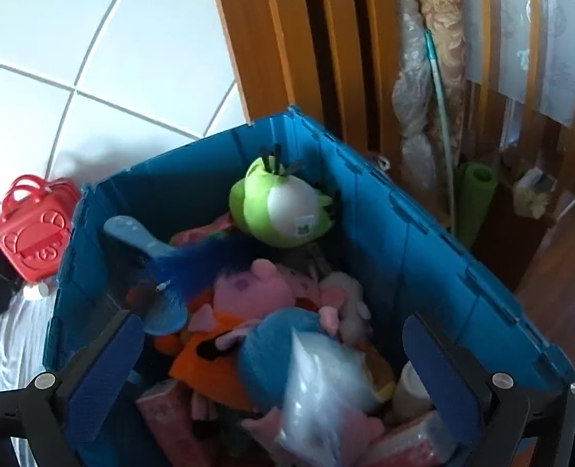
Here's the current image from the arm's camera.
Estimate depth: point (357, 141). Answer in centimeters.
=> 95.9 centimeters.
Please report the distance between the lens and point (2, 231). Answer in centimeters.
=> 60.4 centimeters.
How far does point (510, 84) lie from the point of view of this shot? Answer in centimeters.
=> 90.7 centimeters.
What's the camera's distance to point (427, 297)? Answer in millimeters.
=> 297 millimeters.
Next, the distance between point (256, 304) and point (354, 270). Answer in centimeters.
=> 18.0 centimeters.
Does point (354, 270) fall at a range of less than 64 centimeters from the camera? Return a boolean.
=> True
